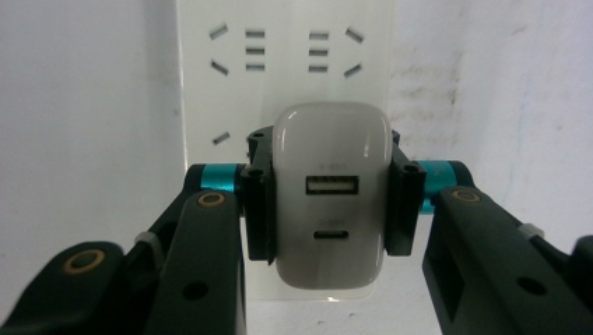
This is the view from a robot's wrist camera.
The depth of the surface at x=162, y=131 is 15.4 centimeters.
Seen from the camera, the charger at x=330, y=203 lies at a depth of 9.0 centimeters.
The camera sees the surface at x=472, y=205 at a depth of 7.1 centimeters.
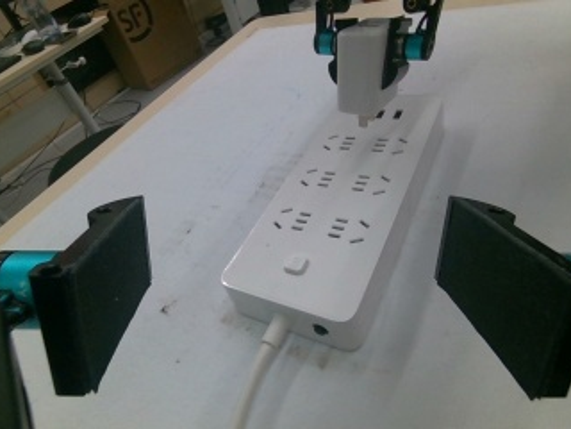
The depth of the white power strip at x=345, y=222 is 24.4 centimeters.
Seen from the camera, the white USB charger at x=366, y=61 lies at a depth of 23.6 centimeters.
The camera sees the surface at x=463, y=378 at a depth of 19.2 centimeters.
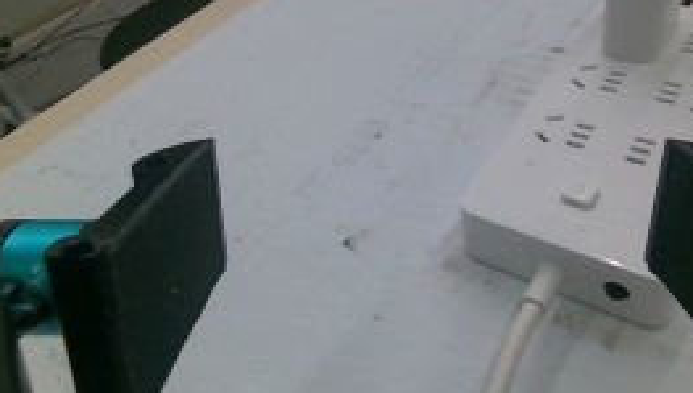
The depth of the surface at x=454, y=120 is 31.6 centimeters.
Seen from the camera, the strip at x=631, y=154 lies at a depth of 22.8 centimeters.
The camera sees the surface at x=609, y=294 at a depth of 20.5 centimeters.
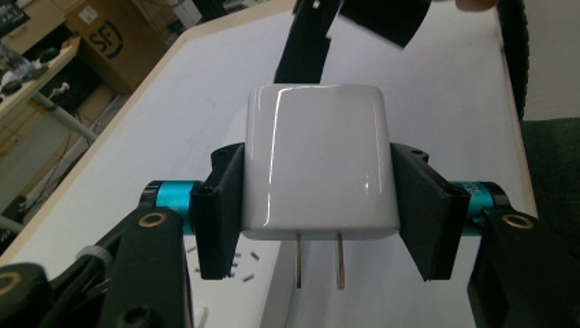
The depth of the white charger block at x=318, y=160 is 8.6 centimeters.
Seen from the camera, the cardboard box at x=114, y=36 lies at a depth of 217.6 centimeters.
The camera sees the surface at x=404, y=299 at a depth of 16.6 centimeters.
